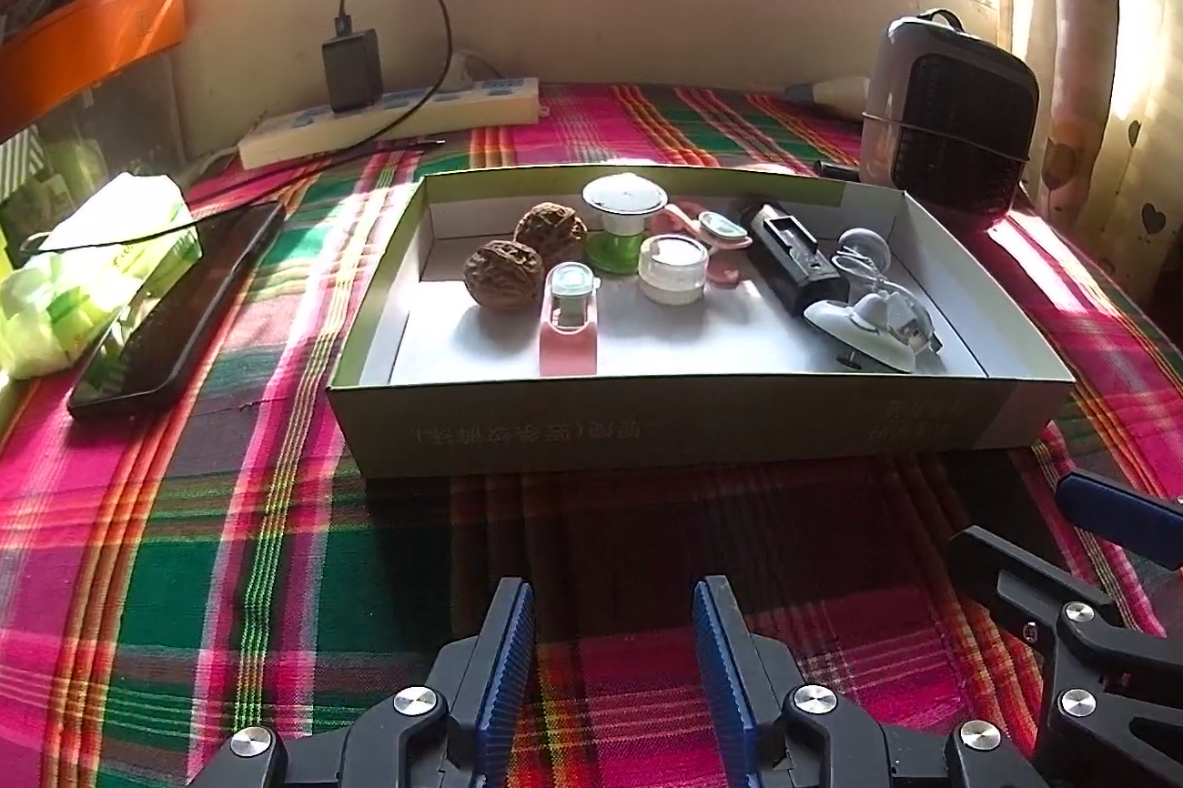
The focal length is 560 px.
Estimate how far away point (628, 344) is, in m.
0.198
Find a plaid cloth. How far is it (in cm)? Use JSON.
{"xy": [185, 577], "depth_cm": 13.0}
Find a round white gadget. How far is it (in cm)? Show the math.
Pixel: (670, 260)
Edge pixels: (638, 267), (706, 272)
Apparent size = √((706 − 638)² + (272 − 267)²) = 68 px
Physical size ≈ 2.6 cm
Depth = focal length × physical size / apparent size = 560 × 2.6 / 68 = 21.4 cm
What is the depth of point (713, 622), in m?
0.101
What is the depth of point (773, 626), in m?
0.133
